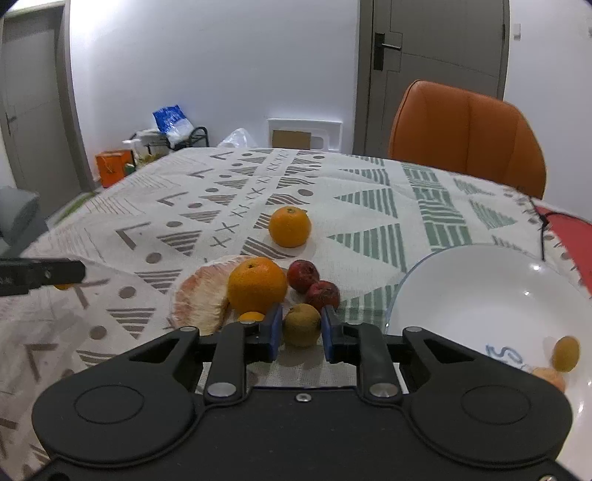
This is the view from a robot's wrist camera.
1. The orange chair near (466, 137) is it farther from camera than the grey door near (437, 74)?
no
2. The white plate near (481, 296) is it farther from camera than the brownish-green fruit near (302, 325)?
yes
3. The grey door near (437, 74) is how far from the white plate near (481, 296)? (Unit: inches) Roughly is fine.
~61 inches
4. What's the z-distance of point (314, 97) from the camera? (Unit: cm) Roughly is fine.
~147 centimeters
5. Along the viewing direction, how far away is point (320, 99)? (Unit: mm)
~1466 millimeters
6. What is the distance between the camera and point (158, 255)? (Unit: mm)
~239 millimeters
